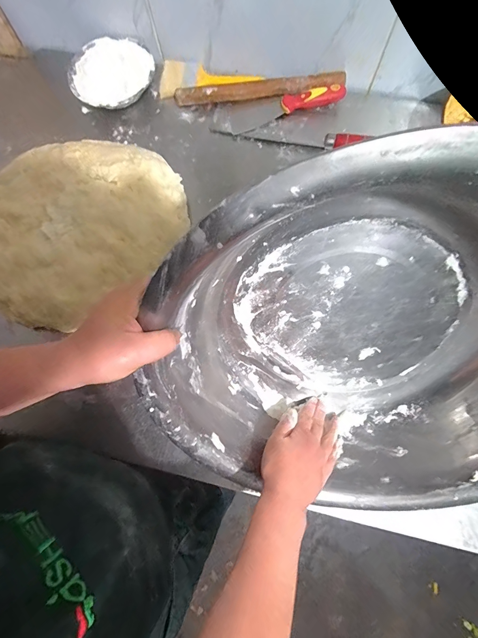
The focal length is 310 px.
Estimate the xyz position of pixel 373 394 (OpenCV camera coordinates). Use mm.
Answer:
(185, 104, 424)

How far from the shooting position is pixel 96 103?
0.541 m

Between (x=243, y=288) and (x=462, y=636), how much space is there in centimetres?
147.8

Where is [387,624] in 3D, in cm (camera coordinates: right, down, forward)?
(50.4, 104.0, 105.2)

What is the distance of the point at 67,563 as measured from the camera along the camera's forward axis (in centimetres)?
21.7

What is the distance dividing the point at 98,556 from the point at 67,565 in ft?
0.099

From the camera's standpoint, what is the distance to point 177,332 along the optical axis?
26.0cm

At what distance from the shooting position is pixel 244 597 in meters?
0.253

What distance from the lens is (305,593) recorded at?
3.497ft

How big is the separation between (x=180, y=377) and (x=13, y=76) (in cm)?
77.1

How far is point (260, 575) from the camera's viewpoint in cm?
26.5

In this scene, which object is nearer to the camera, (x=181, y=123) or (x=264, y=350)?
(x=264, y=350)

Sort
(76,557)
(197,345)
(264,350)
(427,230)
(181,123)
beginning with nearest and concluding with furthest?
(76,557) < (427,230) < (197,345) < (264,350) < (181,123)

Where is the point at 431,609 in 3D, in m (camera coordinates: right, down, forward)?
(0.658, 0.991, 1.055)

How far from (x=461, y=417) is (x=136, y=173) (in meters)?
0.555

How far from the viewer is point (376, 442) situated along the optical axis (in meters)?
0.410

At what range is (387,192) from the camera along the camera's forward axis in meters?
0.258

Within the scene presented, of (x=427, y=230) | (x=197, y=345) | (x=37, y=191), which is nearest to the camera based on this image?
(x=427, y=230)

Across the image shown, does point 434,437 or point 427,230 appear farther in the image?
point 434,437

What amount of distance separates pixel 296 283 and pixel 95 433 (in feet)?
1.170

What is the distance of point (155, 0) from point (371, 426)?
753mm

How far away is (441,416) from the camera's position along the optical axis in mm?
380

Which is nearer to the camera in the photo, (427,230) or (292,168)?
(292,168)
